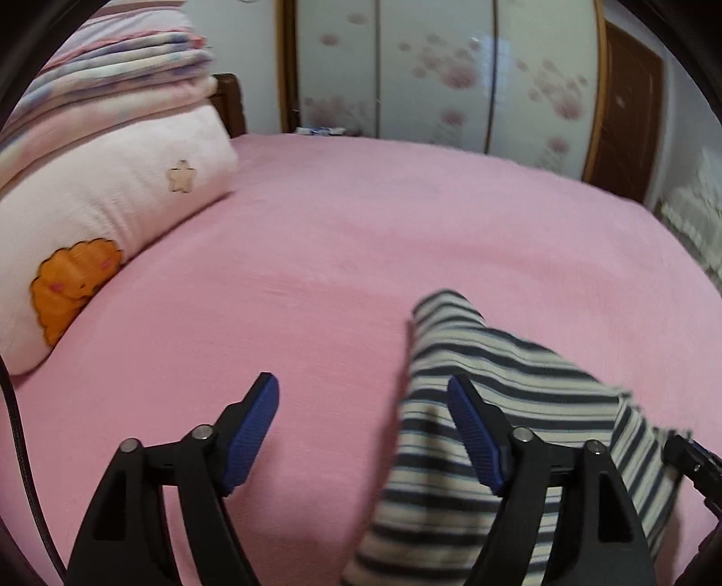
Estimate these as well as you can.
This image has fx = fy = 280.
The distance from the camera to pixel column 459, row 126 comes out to 136 cm.
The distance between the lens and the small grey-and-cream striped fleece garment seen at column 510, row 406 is 15 cm.
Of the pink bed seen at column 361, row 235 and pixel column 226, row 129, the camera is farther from pixel column 226, row 129.
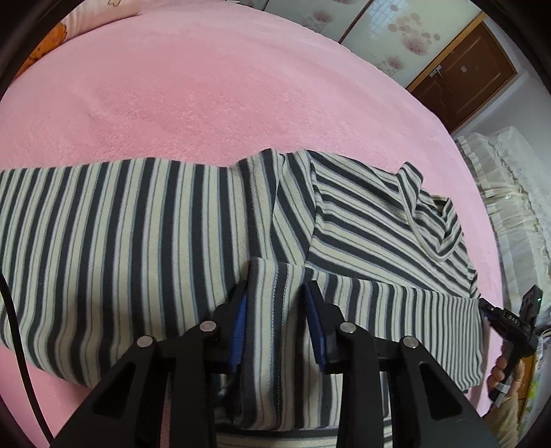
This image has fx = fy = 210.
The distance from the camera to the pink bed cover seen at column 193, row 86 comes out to 17 cm.
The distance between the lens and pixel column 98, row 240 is 9 cm.
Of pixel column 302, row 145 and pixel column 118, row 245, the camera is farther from pixel column 302, row 145.
